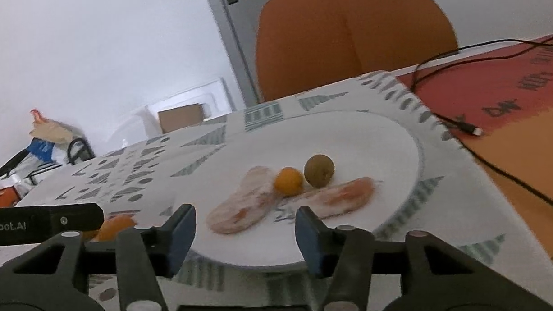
the small orange at (290,180) breadth (centimetres) = 2.5
lens-to-white plate distance (centimetres) = 28.4
